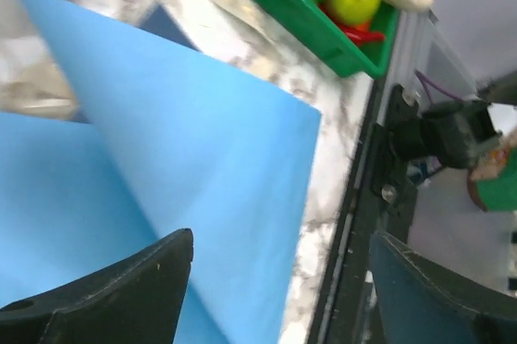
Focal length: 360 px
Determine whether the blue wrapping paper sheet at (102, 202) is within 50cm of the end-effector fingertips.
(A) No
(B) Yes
(B)
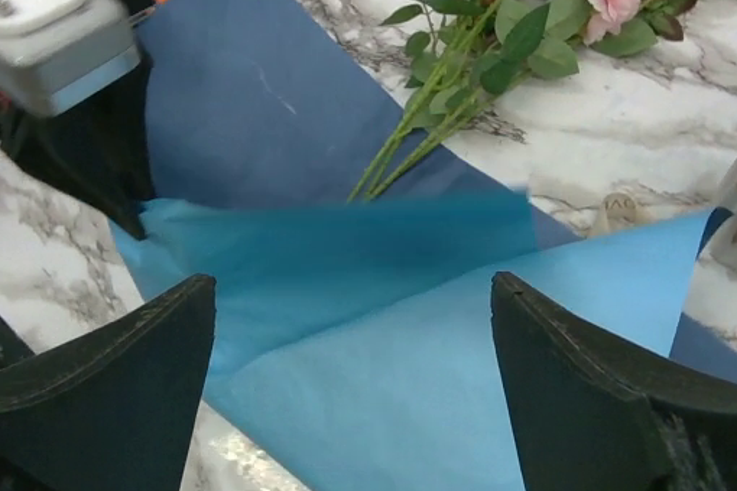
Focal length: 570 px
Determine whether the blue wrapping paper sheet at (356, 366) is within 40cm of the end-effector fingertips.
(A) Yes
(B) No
(A)
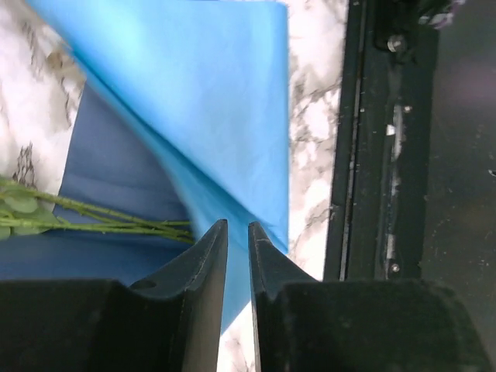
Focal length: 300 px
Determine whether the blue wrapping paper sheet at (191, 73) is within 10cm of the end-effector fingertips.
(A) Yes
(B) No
(B)
